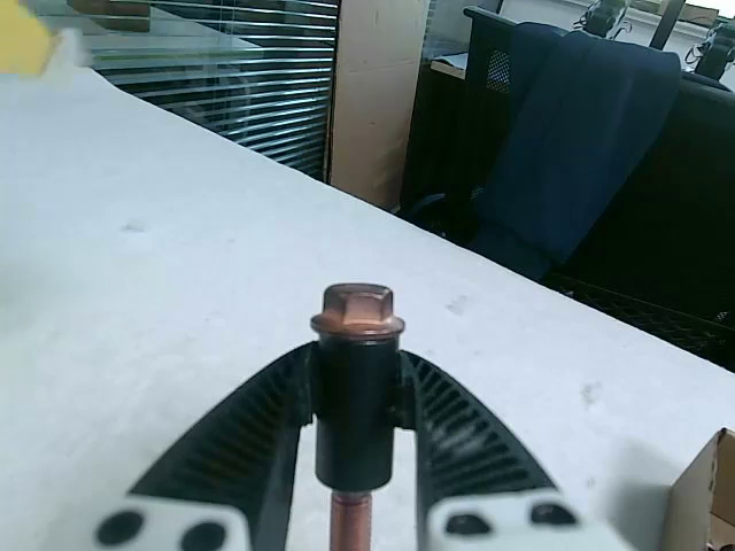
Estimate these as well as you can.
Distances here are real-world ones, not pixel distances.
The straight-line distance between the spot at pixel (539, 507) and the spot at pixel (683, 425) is 0.324 meters.
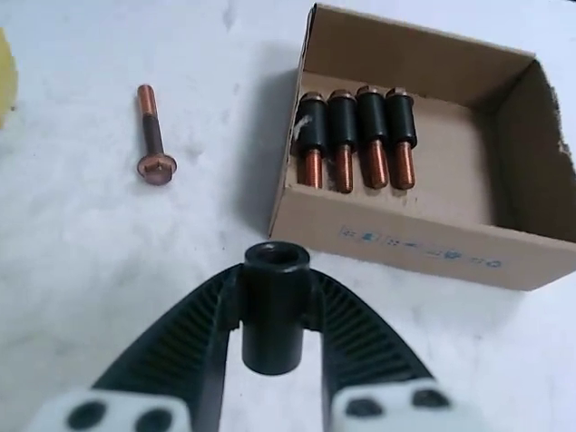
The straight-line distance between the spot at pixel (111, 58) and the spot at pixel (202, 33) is 0.068 meters.
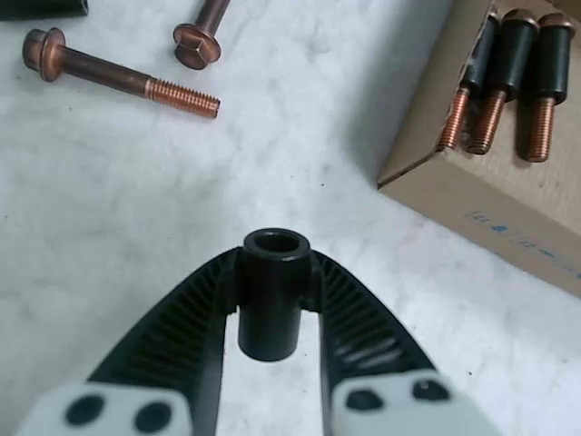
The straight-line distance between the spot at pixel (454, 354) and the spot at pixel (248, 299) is 0.102 meters.
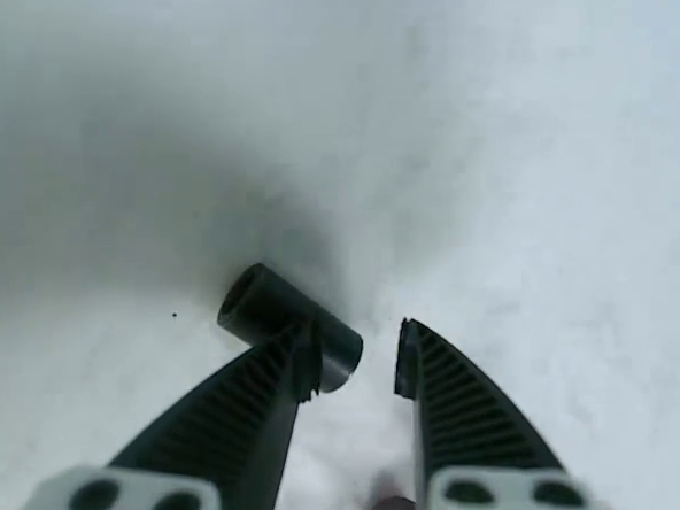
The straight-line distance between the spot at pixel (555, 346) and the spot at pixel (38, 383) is 0.150 meters.
